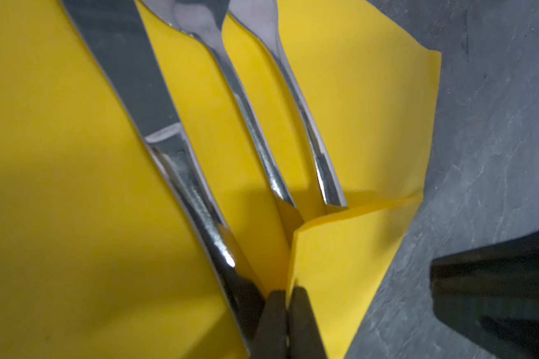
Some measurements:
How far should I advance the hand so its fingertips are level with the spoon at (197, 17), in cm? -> Around 3.2 centimetres forward.
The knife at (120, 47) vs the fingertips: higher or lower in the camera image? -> The knife at (120, 47) is higher in the camera image.
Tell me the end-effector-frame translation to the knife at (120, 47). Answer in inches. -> Move 1.7 inches left, 3.0 inches up and 0.7 inches forward.
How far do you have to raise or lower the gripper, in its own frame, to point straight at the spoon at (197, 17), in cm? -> The gripper's vertical error to the spoon at (197, 17), expressed in its own frame, is 8.3 centimetres up.
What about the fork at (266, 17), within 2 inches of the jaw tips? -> No
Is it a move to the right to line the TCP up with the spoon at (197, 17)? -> No
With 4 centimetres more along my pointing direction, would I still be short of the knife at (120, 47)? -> No
